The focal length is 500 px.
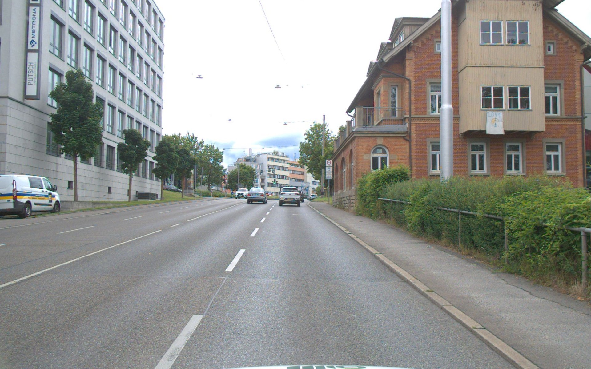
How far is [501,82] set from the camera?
91.3 ft

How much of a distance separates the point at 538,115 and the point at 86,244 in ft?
81.0

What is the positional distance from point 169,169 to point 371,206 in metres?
34.7

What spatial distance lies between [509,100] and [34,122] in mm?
28465

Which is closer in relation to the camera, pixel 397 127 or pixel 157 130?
pixel 397 127

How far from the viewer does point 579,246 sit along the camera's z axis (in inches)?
247

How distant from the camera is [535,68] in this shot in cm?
2791

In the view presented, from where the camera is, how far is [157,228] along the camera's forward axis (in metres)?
17.3

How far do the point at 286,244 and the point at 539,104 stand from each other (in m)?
21.0

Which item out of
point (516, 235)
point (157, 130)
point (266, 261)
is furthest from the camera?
point (157, 130)

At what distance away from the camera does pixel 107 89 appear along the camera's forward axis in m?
43.5

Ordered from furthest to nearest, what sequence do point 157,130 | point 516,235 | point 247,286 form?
point 157,130, point 516,235, point 247,286

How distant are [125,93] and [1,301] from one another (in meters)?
45.6

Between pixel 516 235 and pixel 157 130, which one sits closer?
pixel 516 235

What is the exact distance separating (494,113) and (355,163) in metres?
8.22

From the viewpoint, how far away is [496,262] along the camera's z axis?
31.3ft

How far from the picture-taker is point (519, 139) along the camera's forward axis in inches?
1140

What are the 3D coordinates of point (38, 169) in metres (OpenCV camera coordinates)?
(-16.58, -0.70, 31.40)

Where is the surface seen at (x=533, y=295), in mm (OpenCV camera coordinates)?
(3260, 1525, 6950)

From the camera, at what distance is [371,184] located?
23.6m

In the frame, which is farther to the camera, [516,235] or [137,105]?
[137,105]

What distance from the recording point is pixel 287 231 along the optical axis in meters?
17.1

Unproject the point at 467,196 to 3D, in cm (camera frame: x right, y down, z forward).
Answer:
(390, 34, 1157)
